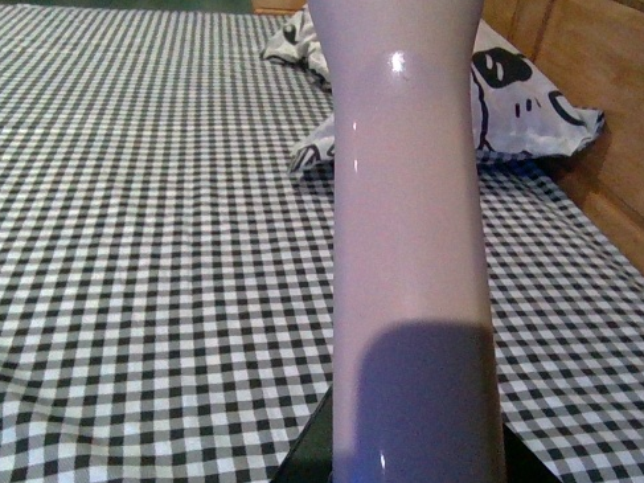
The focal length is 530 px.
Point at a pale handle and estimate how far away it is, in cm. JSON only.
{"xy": [406, 221], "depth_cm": 7.9}
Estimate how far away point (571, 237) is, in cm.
67.5
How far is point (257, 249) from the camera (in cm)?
58.7
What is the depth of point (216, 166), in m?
0.73
